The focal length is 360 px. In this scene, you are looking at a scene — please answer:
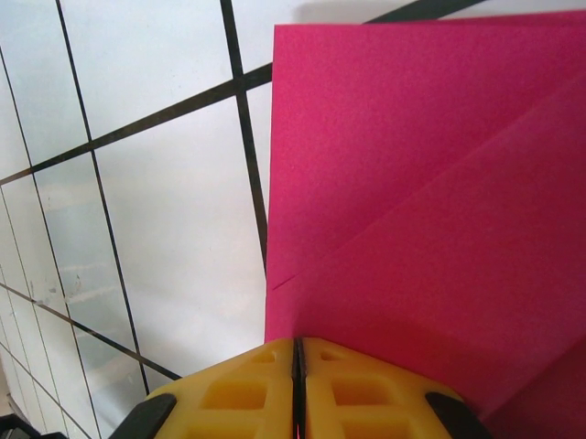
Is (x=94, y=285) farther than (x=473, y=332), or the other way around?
(x=94, y=285)

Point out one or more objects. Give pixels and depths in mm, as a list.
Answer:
- paper (421, 201): 62 mm

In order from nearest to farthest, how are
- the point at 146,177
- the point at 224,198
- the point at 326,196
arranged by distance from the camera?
the point at 326,196 → the point at 224,198 → the point at 146,177

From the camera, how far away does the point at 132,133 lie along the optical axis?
0.129 m

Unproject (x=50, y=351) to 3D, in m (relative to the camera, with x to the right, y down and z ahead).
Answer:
(-0.203, 0.107, 0.300)

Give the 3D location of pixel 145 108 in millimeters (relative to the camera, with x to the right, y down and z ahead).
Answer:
(-49, -38, 120)

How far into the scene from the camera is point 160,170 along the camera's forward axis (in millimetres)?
122

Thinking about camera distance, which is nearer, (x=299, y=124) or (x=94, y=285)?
(x=299, y=124)

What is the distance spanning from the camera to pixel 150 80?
0.375 ft

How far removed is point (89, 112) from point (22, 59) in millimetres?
82

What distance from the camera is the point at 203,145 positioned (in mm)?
104

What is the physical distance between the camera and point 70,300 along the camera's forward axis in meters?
0.228

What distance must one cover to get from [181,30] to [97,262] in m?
0.129

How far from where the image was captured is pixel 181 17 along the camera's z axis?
0.098 metres

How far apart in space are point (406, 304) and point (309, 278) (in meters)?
0.023

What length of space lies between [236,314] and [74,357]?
20.7 cm

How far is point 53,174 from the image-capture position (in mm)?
197

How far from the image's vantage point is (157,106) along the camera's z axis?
0.378 feet
